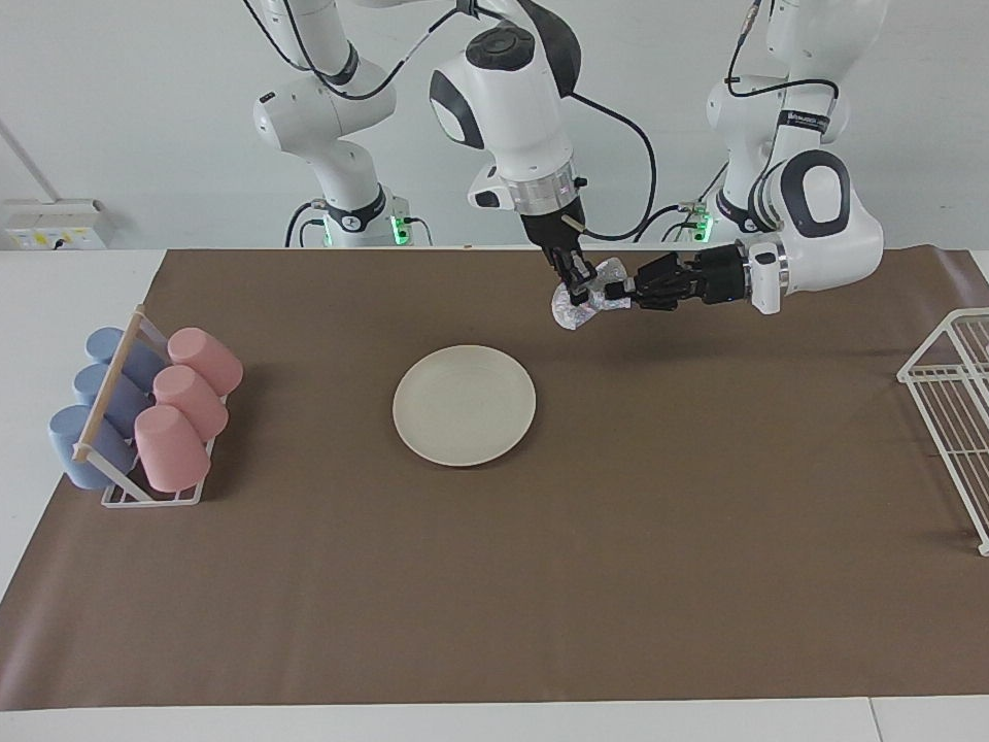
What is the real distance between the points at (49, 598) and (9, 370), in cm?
43.7
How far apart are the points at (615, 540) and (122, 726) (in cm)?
65.1
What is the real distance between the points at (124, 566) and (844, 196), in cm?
106.8
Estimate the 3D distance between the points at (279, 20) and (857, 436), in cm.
110.2
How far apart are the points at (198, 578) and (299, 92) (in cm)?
78.6
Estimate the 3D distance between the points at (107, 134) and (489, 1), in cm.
149.1
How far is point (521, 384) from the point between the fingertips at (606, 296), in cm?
25.9
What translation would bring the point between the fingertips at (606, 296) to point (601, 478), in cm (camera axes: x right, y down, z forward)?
0.2, 26.5, 11.4
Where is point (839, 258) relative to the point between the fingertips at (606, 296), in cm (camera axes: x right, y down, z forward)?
28.5, -4.0, -6.2
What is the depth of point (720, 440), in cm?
100.9
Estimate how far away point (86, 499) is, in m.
0.919
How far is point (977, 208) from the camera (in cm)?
203.0
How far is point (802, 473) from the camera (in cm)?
97.1
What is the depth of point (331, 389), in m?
1.048
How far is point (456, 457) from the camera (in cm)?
97.2
